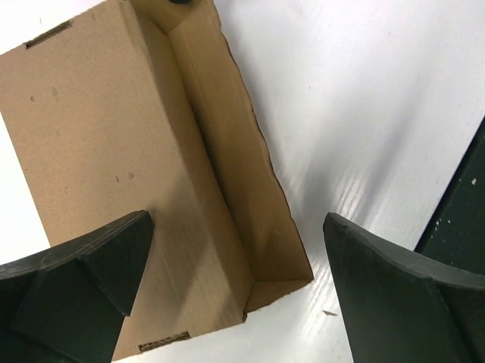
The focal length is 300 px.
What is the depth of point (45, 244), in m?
0.226
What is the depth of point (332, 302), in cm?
19.6
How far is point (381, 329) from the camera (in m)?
0.087
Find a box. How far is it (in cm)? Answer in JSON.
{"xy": [103, 96], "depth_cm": 15.6}
